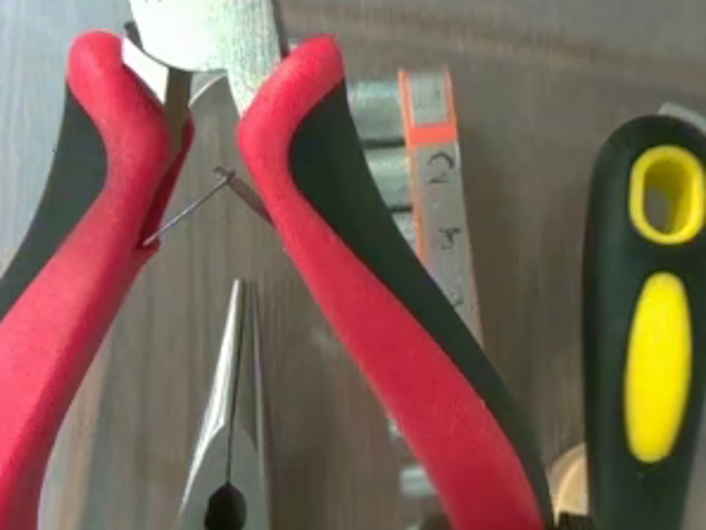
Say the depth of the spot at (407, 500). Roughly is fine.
17 cm.
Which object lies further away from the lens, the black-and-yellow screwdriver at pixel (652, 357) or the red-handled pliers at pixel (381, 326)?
The black-and-yellow screwdriver.
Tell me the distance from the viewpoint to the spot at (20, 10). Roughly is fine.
19 cm.
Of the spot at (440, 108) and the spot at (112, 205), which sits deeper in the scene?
The spot at (440, 108).
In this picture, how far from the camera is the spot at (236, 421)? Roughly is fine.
17 cm.
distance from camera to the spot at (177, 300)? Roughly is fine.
18 cm.
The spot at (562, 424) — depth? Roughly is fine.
18 cm.
